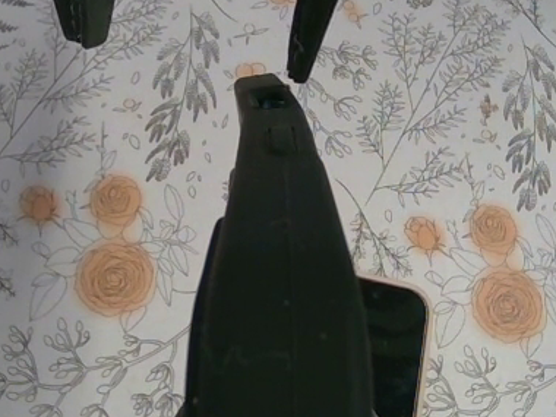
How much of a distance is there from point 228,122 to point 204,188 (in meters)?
0.041

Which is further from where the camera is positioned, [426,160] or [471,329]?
[426,160]

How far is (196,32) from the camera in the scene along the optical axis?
36.6 cm

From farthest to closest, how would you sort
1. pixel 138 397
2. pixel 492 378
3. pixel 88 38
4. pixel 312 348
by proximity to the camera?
pixel 492 378, pixel 138 397, pixel 88 38, pixel 312 348

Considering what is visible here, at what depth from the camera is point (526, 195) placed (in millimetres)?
357

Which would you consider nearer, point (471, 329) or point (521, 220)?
point (471, 329)

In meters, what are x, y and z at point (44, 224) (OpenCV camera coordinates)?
(-0.120, 0.008, 0.323)

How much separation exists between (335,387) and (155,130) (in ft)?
0.976

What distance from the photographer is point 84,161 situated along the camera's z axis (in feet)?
1.101

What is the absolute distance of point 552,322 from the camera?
1.102 ft

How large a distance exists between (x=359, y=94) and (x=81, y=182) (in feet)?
0.535

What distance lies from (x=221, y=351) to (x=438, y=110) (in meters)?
0.327

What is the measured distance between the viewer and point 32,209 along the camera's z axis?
325mm

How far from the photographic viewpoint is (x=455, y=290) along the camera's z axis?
336mm

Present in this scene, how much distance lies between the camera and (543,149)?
36.7 cm

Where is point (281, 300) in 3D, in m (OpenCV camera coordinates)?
(0.000, 0.010, 0.068)

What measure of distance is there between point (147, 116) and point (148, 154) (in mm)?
23

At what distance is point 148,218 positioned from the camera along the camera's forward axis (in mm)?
330

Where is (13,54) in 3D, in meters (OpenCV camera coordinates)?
(-0.150, -0.087, 0.350)

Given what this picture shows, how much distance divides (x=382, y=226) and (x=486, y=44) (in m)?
0.137

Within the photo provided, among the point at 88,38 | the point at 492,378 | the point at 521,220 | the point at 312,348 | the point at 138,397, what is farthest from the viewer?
the point at 521,220

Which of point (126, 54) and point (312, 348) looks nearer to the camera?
point (312, 348)

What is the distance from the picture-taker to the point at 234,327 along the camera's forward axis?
6.6 centimetres
